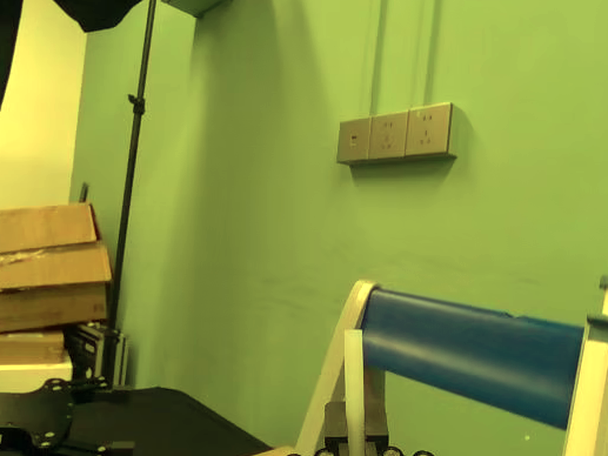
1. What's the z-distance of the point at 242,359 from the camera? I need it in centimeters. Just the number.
120.9
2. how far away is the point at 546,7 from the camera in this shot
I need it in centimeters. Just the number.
71.1
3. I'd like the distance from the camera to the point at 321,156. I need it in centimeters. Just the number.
106.3
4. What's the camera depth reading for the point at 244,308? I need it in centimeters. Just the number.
122.7
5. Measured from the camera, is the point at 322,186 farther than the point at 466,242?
yes
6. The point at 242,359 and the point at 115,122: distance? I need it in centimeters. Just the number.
142.4
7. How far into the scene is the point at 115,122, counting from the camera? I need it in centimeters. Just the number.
215.0
